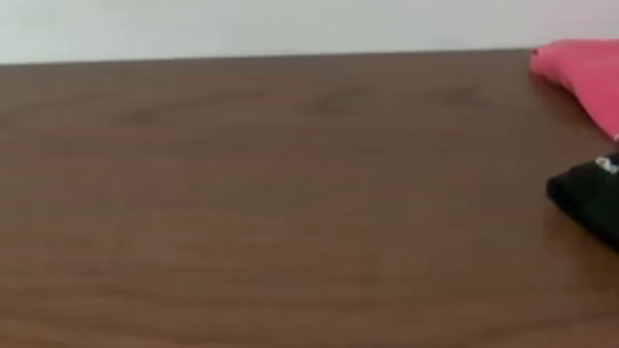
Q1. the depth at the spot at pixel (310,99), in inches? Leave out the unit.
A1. 21.4

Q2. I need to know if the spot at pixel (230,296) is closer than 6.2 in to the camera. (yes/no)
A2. No.

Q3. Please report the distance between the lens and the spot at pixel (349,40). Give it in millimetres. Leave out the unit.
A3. 603

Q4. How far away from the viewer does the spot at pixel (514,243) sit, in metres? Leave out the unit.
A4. 0.403

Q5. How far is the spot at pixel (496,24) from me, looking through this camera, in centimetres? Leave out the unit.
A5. 60.0

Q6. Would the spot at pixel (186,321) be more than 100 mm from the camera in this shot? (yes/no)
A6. Yes.

